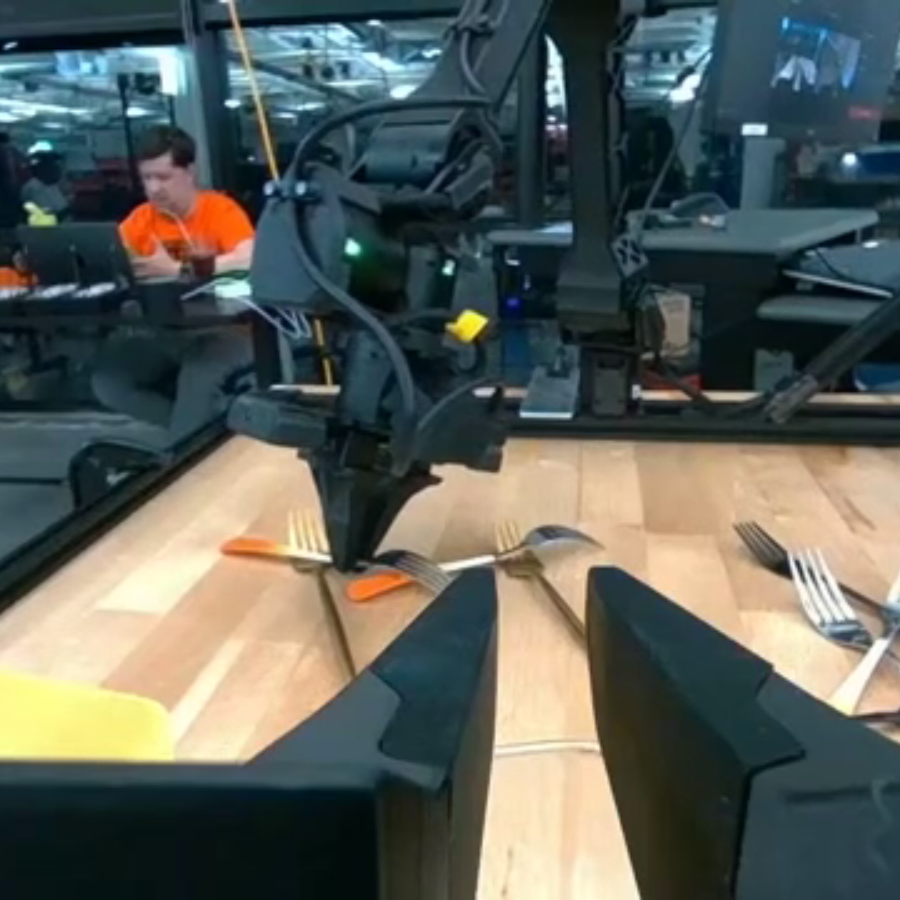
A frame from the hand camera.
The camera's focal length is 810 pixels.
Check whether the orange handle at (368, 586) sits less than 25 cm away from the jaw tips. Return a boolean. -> false
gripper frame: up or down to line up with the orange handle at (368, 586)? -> down
